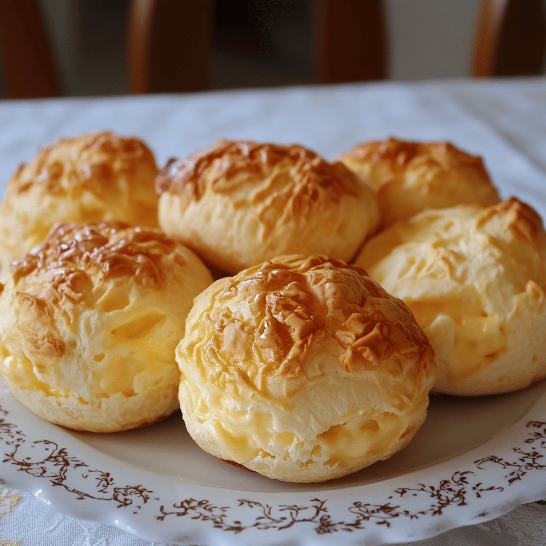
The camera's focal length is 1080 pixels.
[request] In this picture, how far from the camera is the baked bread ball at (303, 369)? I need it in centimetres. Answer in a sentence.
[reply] The depth is 27.5 cm.
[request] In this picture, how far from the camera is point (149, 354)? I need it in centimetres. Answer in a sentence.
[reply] The depth is 30.8 cm.
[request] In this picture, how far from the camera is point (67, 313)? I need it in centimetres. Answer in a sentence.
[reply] The depth is 30.1 cm.
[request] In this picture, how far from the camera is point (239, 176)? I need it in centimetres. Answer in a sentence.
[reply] The depth is 34.2 cm.
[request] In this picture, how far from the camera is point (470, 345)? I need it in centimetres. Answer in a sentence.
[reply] The depth is 31.6 cm.
